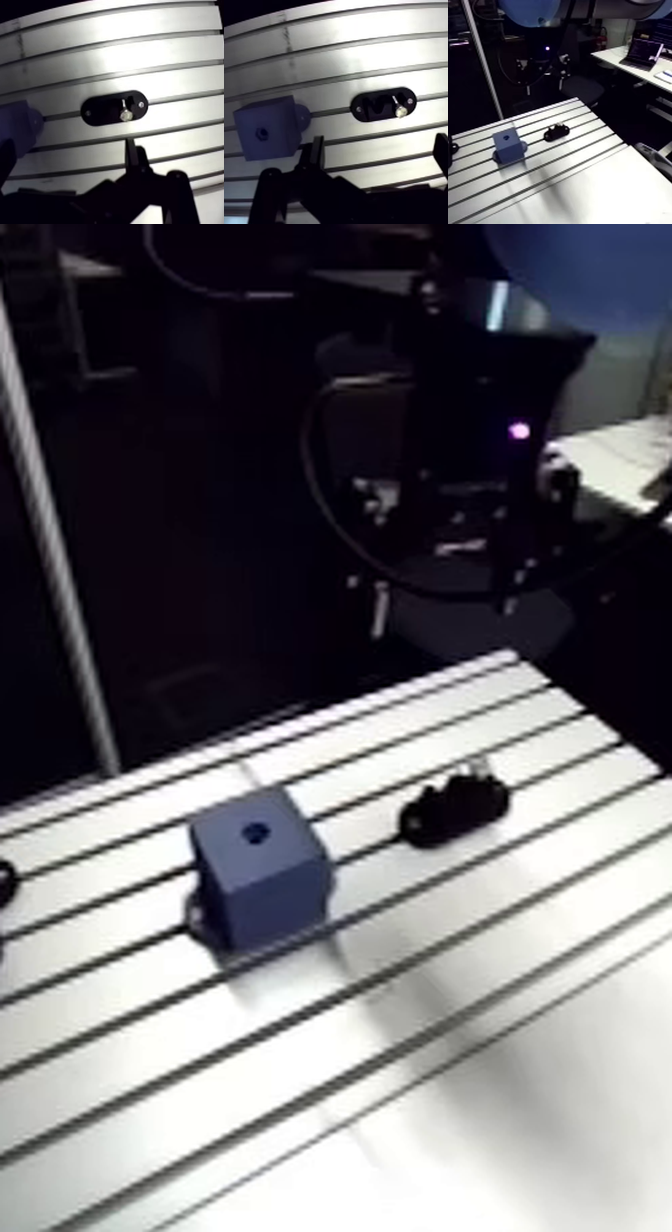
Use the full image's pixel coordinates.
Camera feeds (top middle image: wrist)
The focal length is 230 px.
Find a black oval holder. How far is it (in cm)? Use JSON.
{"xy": [370, 108], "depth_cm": 34.3}
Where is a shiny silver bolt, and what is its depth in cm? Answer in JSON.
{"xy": [398, 108], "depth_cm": 30.5}
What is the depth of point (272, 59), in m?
0.35
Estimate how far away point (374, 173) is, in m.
0.39
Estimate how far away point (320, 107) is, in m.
0.36
